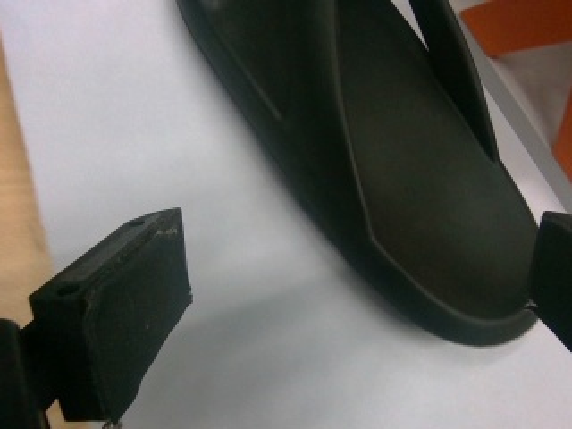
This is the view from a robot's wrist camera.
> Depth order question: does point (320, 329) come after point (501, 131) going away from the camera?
No.
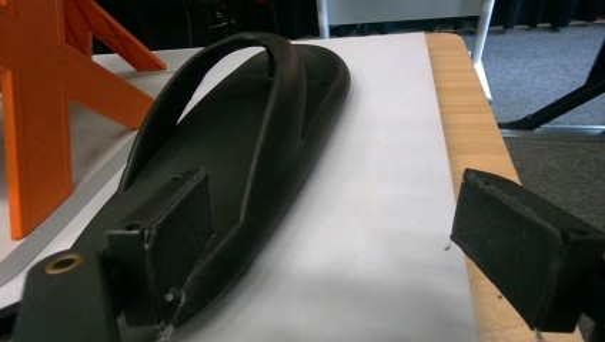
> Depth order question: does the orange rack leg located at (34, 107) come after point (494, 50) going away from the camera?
No.
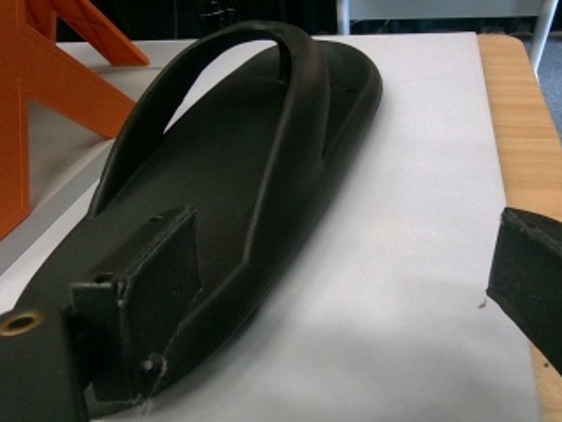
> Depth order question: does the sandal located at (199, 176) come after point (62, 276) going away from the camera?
Yes.
